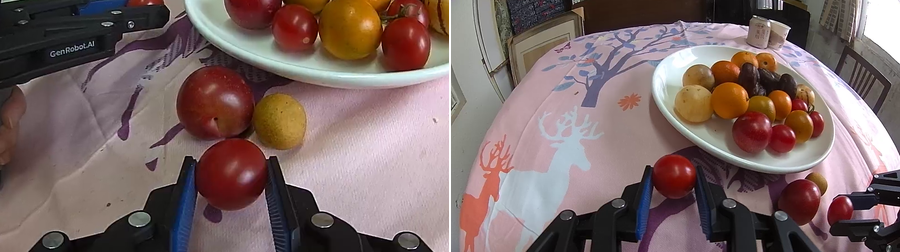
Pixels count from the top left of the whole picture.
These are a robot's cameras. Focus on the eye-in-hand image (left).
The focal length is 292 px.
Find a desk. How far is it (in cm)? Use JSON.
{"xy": [443, 172], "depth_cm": 11.4}
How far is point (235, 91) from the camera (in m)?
0.143
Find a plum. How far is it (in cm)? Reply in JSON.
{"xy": [215, 109], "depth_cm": 14.3}
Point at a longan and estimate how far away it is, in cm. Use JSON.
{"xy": [280, 121], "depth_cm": 13.6}
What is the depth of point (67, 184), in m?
0.163
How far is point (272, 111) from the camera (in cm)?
13.9
